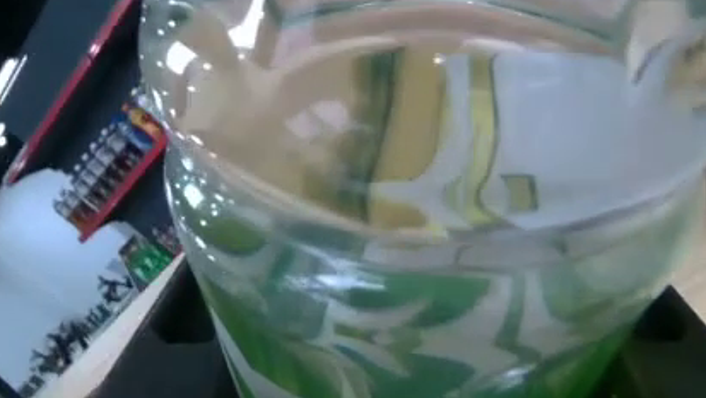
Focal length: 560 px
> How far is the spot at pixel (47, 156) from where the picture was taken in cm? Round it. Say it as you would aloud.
Two hundred nineteen centimetres.
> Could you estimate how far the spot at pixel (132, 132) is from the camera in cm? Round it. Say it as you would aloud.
Two hundred four centimetres.
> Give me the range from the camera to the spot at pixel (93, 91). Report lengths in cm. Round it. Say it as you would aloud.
Two hundred two centimetres.
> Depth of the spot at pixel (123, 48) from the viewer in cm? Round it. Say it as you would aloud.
One hundred ninety-three centimetres.
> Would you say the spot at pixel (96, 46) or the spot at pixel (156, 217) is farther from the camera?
The spot at pixel (156, 217).
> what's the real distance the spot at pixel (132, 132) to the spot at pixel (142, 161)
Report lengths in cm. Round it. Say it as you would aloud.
Eleven centimetres.
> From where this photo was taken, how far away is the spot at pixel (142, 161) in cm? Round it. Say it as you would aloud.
Two hundred seven centimetres.
